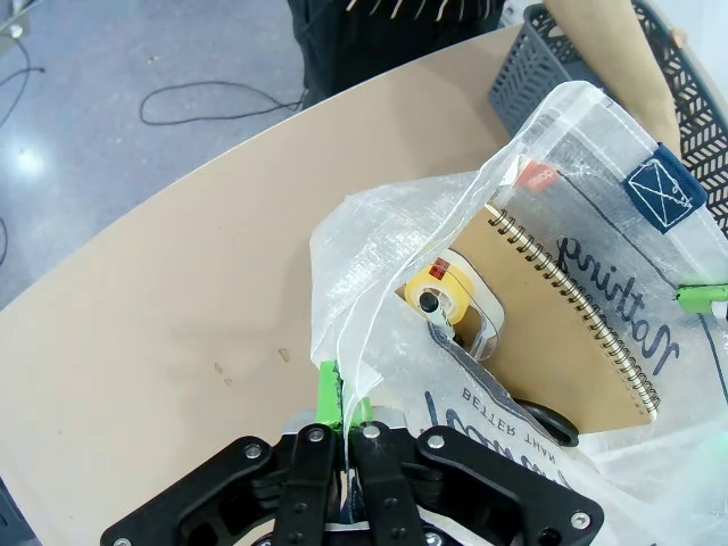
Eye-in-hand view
> At what distance from the camera does pixel (267, 473) appear, in cm? Don't use digits.
nine centimetres
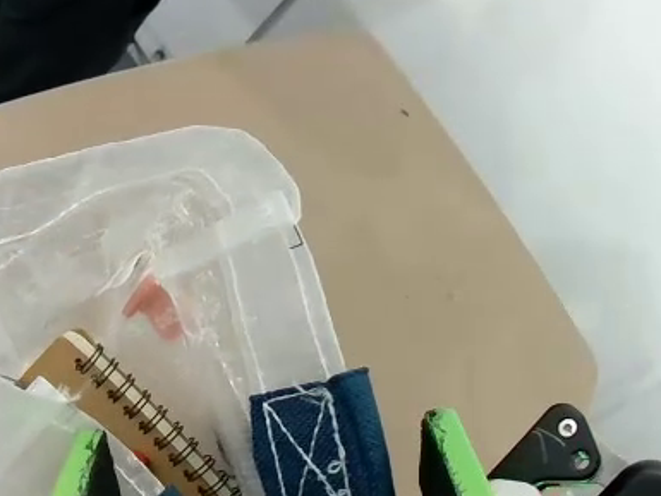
> At what distance from the camera does pixel (649, 376) appear, in cm? Don't use digits.
one hundred thirty-two centimetres
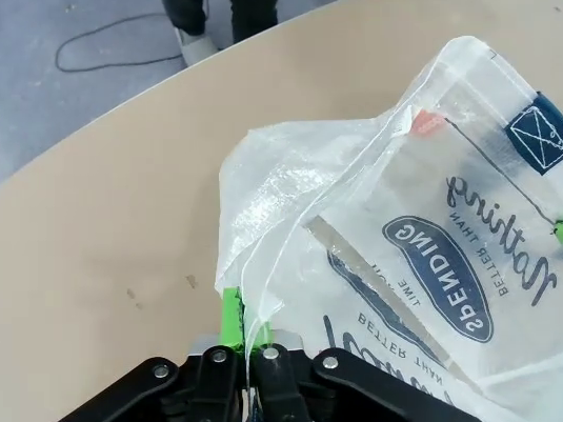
> At what distance from the camera does pixel (29, 185) appear, in cm? Don't use digits.
thirty-three centimetres
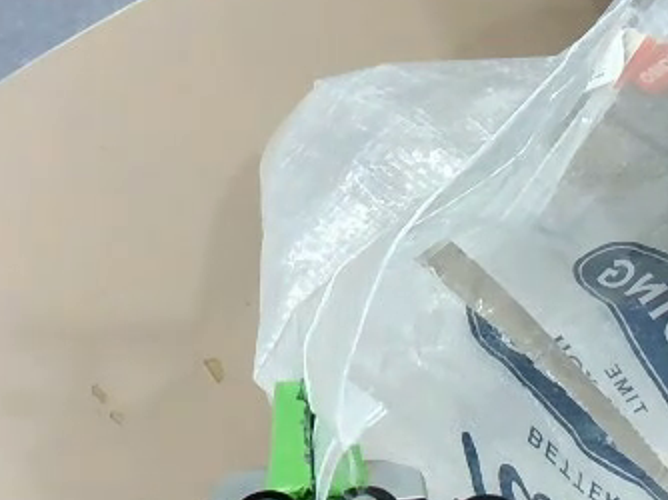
> At what distance from the camera does pixel (57, 275) appear, in cm? Don't use digits.
thirty-five centimetres
